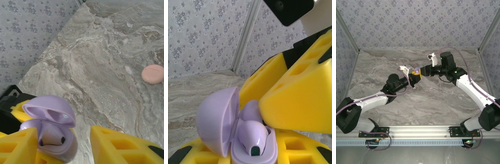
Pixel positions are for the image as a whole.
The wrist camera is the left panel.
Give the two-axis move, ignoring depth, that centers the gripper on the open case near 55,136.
0.6cm to the left and 0.5cm down.
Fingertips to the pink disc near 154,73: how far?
Approx. 31.2cm.
